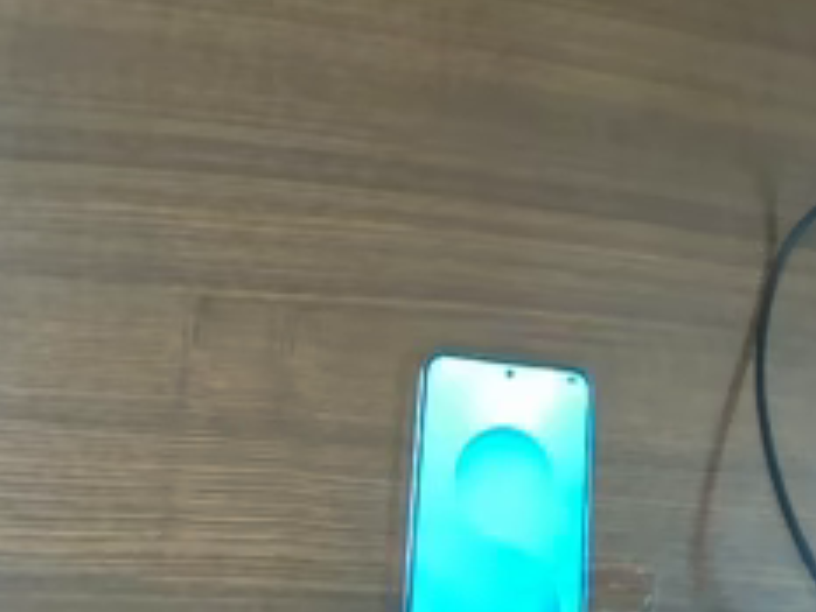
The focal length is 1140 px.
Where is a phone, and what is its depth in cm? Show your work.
Position in the image: (506, 414)
Endpoints: (406, 554), (585, 563)
Size in pixels = √((585 − 406)² + (563 − 554)²) = 179 px
Physical size ≈ 6.9 cm
Distance from the camera = focal length × physical size / size in pixels = 1140 × 6.9 / 179 = 43.9 cm
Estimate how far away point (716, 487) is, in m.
0.47
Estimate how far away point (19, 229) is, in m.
0.41
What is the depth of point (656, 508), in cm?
45.5
